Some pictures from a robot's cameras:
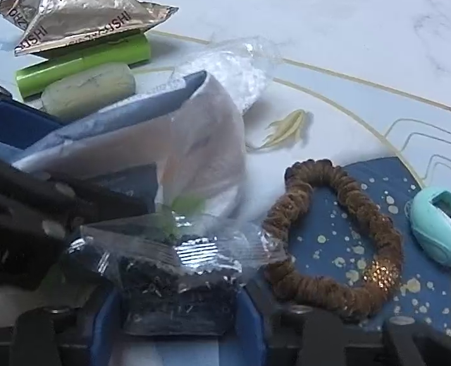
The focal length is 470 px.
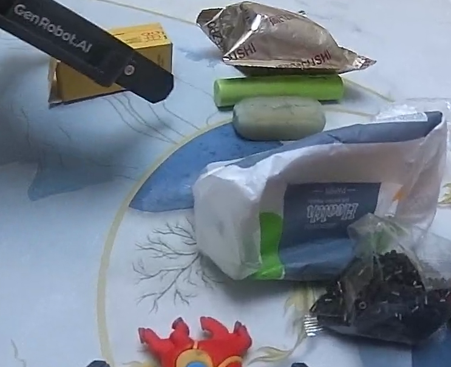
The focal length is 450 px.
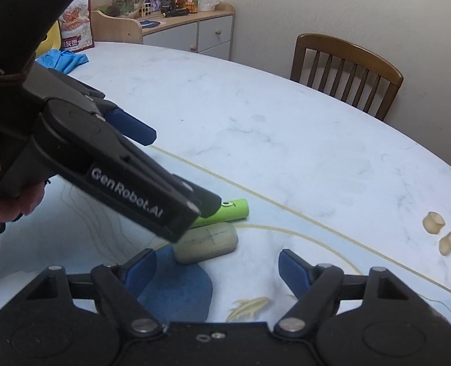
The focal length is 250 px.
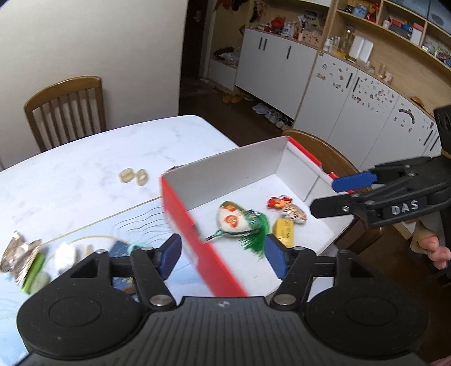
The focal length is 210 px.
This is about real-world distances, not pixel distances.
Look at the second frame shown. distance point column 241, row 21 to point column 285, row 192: 154 mm
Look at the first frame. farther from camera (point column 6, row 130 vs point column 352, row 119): point column 352, row 119
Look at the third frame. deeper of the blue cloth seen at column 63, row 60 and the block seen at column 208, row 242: the blue cloth
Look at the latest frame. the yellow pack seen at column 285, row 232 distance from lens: 343 mm
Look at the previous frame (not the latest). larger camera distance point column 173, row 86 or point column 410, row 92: point column 410, row 92
